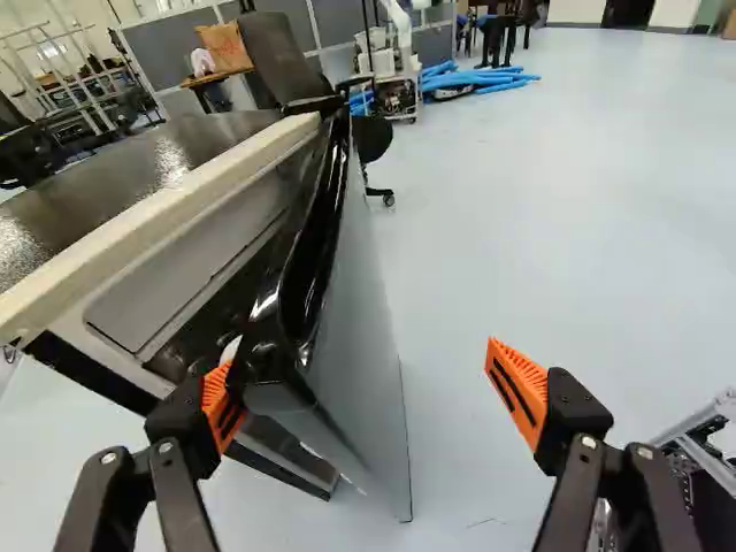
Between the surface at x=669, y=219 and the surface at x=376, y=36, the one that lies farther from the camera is the surface at x=376, y=36.
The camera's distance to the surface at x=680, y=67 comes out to 3.01 metres.
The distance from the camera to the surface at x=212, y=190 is 0.29 metres.
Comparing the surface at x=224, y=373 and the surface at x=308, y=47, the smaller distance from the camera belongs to the surface at x=224, y=373.
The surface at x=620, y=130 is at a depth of 2.05 metres.
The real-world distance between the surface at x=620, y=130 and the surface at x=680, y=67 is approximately 2.40 metres.
